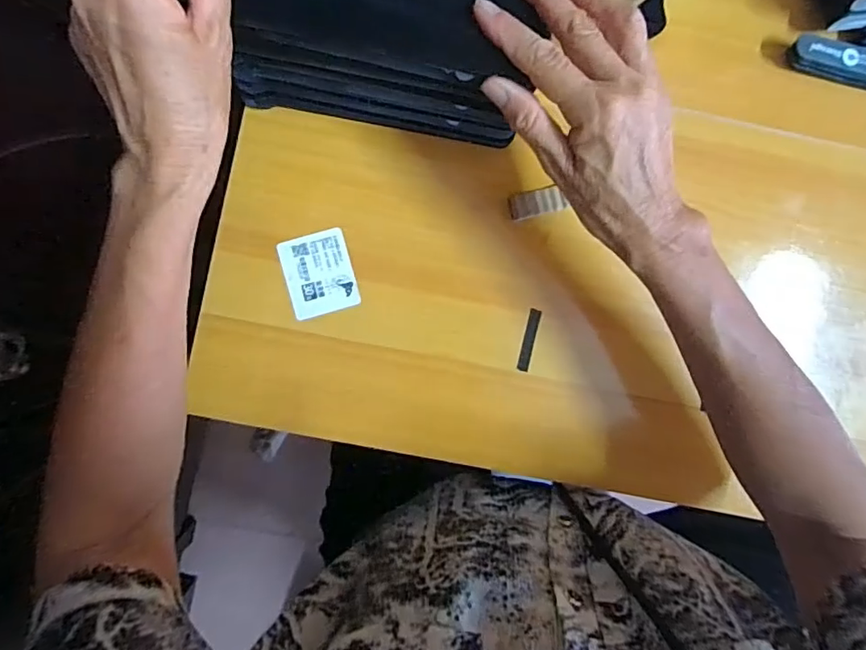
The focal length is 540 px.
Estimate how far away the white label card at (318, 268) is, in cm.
40.6
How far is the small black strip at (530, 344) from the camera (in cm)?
41.0
